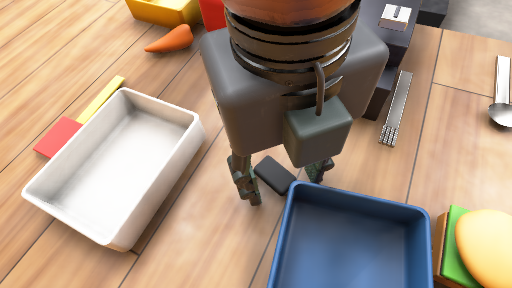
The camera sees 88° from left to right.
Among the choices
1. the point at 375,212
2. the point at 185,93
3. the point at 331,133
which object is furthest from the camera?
the point at 185,93

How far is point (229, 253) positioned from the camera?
0.281m

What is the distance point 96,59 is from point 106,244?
1.141ft

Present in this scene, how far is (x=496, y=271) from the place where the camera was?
0.208 meters

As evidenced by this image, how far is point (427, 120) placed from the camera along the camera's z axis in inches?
13.74

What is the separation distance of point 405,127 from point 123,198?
36.3 cm

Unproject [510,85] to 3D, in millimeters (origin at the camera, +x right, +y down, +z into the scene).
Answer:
(352, -81, 369)

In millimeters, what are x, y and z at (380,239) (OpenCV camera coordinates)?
(128, 98, 274)

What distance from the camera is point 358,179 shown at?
0.314 metres

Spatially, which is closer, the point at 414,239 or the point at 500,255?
the point at 500,255

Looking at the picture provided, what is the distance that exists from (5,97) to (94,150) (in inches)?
8.74

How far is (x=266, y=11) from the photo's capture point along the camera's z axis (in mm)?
96

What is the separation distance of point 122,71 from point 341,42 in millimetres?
422

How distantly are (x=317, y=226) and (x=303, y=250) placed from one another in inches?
1.16

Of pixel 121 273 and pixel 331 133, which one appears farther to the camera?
pixel 121 273

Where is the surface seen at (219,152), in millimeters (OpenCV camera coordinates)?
(-47, 11, 347)

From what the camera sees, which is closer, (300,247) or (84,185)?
(300,247)

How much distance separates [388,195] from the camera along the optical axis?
0.301m

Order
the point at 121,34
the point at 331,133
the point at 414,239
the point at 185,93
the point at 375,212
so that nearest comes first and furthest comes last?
the point at 331,133
the point at 414,239
the point at 375,212
the point at 185,93
the point at 121,34

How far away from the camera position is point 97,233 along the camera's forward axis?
0.924 feet

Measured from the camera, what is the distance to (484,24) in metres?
1.583

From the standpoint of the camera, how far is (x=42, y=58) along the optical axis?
0.475 meters

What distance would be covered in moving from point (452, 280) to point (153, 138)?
356mm
